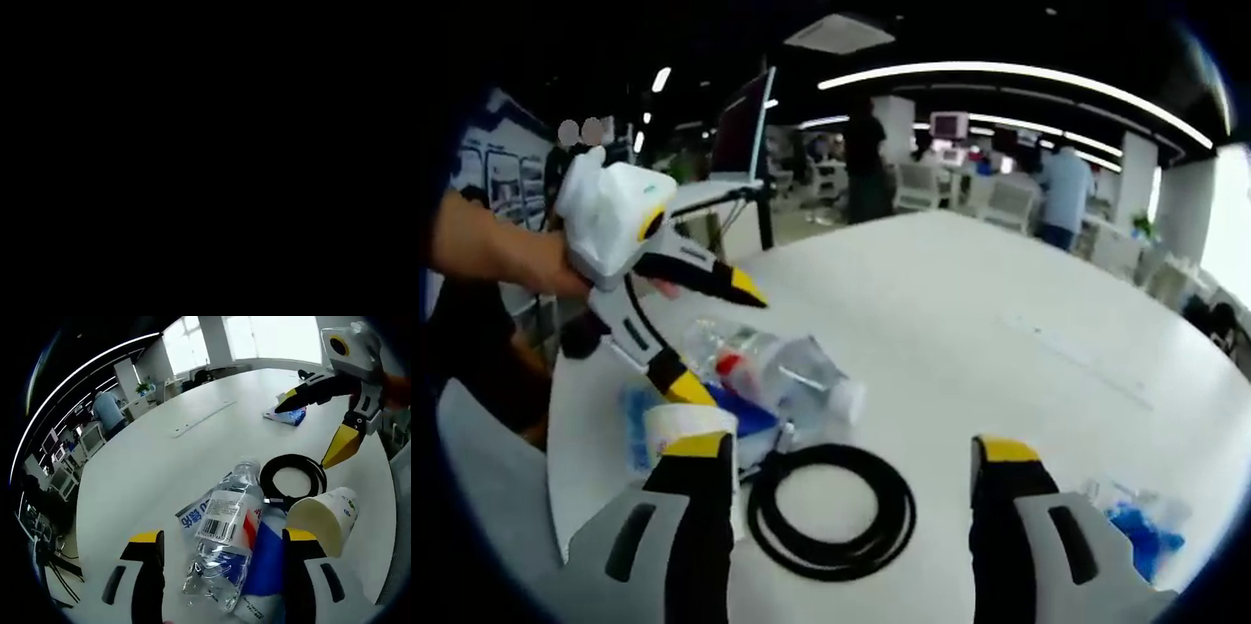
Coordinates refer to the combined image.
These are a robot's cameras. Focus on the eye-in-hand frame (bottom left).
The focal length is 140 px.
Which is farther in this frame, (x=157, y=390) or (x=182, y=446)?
(x=157, y=390)

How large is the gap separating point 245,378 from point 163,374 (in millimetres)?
4337

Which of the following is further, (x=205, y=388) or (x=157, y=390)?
(x=157, y=390)

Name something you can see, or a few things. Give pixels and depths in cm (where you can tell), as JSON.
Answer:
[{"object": "clear water bottle", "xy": [223, 540]}, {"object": "worktop", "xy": [154, 475], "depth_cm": 27.3}, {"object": "long inset strip", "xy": [201, 419], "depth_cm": 41.5}]

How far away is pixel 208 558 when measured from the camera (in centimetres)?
9.3

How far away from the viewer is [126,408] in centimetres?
218.6

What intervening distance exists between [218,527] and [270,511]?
90 millimetres

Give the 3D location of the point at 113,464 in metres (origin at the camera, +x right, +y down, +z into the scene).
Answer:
(-0.377, -0.034, 0.379)

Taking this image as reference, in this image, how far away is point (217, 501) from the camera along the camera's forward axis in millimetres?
123

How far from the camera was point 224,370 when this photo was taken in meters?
2.027

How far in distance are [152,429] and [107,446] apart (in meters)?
0.398

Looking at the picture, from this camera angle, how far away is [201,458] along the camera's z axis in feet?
0.905

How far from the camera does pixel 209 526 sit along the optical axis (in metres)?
0.106

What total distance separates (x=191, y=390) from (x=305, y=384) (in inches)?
36.45

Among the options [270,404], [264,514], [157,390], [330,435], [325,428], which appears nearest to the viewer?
[264,514]

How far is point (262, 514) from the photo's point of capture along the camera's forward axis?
6.43 inches

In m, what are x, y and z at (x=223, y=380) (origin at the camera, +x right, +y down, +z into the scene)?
(0.036, -0.764, 0.922)

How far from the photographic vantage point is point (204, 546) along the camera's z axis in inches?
3.87
